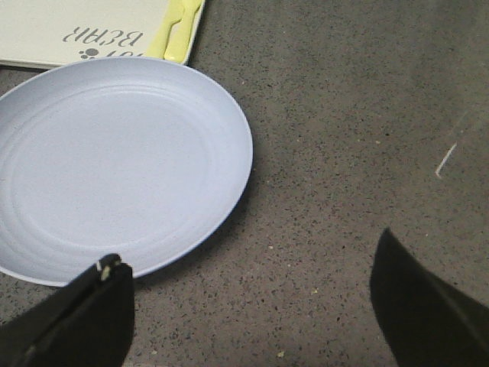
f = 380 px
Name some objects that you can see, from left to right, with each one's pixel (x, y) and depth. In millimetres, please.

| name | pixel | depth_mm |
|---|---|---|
| yellow plastic utensil | [156, 40] | 423 |
| yellow plastic utensil | [176, 50] | 407 |

